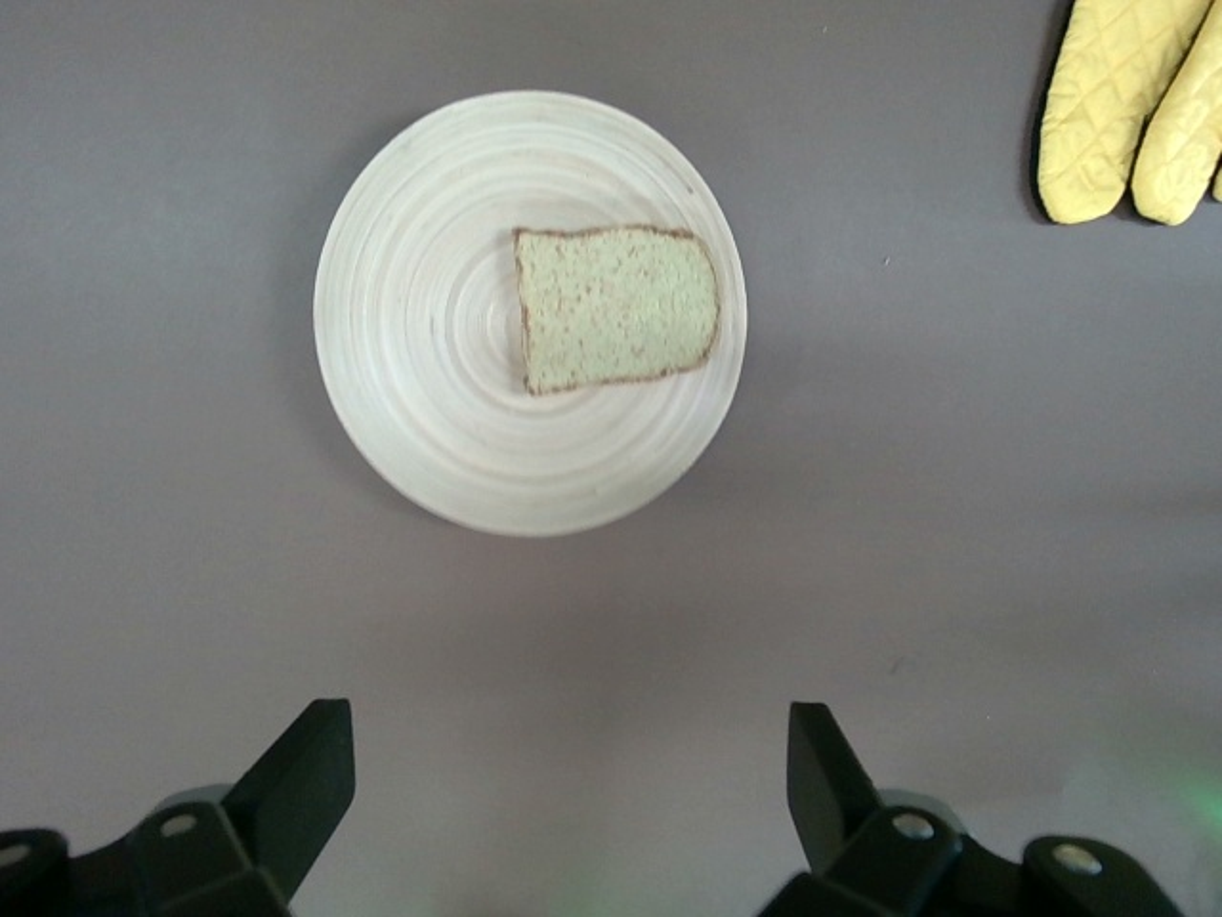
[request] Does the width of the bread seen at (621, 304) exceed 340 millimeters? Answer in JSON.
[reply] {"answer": false}
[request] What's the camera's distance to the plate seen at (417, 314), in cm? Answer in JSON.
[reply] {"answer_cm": 51.6}
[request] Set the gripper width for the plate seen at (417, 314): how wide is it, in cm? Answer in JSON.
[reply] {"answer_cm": 29.9}
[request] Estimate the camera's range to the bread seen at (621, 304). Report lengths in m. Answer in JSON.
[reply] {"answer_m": 0.528}
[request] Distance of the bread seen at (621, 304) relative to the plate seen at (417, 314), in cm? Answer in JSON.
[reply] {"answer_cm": 14.3}
